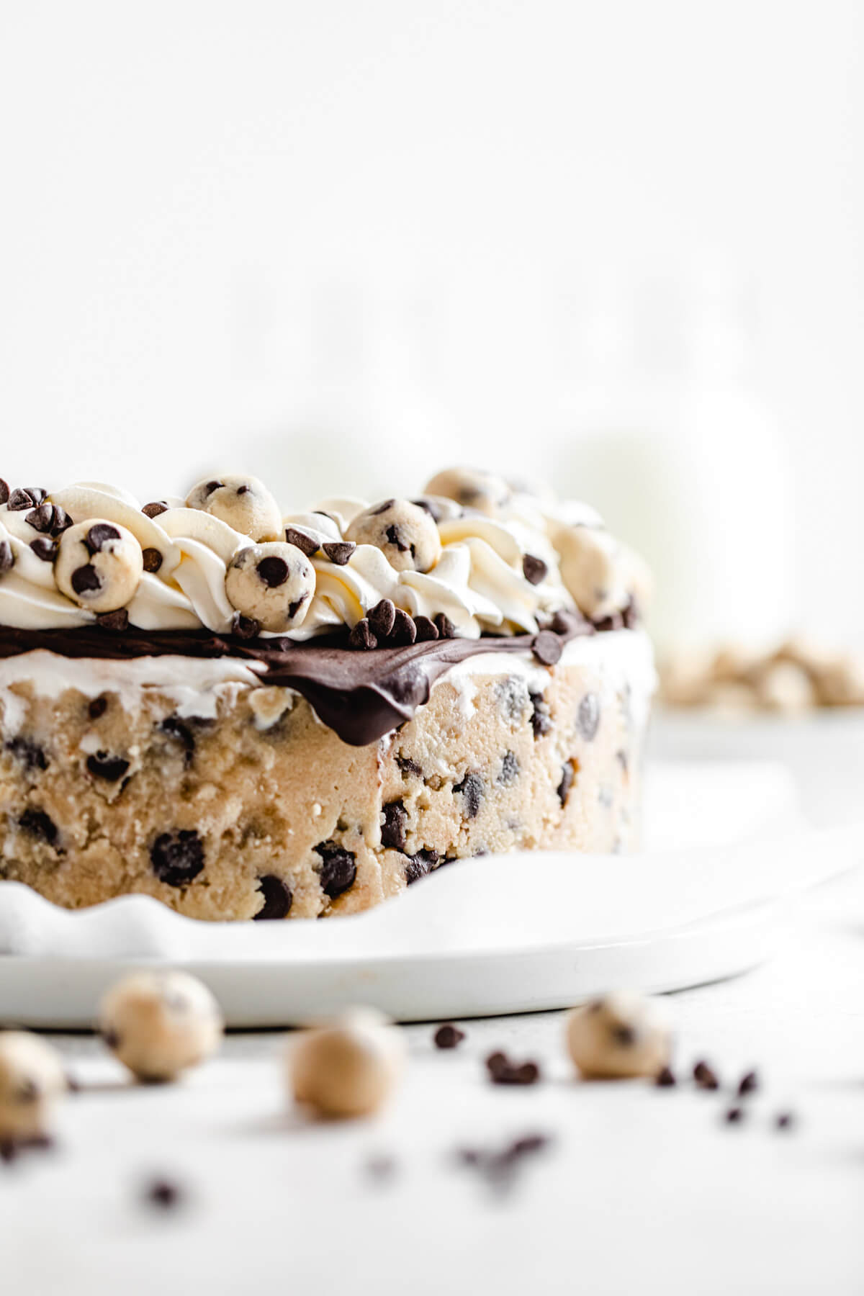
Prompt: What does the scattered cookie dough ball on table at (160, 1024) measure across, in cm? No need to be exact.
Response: Approx. 2 cm

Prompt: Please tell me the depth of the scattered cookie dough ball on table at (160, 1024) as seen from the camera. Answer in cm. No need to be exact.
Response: Approx. 41 cm

